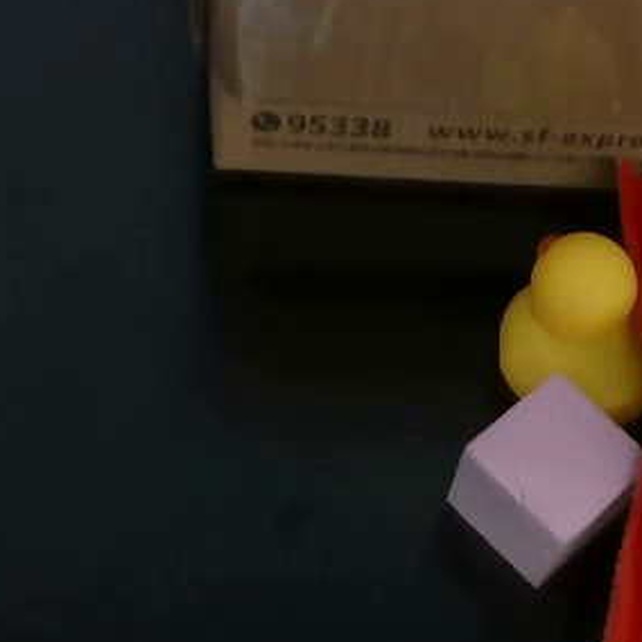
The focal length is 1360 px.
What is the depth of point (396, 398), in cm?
38.8
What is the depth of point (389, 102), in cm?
37.7
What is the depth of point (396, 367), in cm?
39.2
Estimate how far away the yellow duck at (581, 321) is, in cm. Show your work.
True span: about 3.8 cm
Opposite edges: (508, 303), (638, 335)
Span in pixels = sqrt((638 - 508)^2 + (335 - 303)^2) = 134 px
Depth = focal length * true span / span in pixels = 1360 * 3.8 / 134 = 38.6 cm
